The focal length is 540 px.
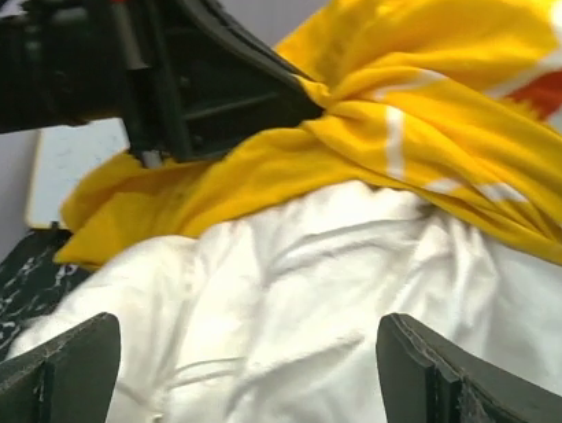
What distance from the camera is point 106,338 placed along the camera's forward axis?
141 millimetres

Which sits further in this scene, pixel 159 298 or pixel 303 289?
pixel 159 298

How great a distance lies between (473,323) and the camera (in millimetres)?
193

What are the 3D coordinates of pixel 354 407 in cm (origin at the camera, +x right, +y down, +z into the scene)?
(2.5, 6.7, 17.9)

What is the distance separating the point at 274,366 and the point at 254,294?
1.69 inches

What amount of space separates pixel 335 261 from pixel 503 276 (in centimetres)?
6.5

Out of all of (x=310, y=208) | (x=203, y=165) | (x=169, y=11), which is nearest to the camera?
(x=310, y=208)

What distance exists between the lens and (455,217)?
0.210 metres

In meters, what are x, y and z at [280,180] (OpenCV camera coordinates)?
(0.000, -0.014, 0.253)

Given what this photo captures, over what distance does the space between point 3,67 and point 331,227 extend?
0.178 meters

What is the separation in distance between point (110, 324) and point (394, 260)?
0.108 meters

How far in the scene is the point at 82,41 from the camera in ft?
0.838

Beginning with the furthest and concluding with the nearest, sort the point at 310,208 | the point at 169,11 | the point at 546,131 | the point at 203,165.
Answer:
the point at 203,165, the point at 169,11, the point at 310,208, the point at 546,131

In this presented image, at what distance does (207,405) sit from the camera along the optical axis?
0.639 ft

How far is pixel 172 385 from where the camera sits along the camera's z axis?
202 millimetres

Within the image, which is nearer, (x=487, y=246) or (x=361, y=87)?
(x=487, y=246)

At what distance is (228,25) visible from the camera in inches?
10.79

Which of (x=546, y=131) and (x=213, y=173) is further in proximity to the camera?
(x=213, y=173)

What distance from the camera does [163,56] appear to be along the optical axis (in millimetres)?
252

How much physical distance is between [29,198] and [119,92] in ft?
2.445

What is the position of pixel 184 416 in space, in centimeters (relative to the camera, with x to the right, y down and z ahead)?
(-3.6, 7.6, 19.4)

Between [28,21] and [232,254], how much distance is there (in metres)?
0.149

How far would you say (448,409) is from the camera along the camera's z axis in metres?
0.090
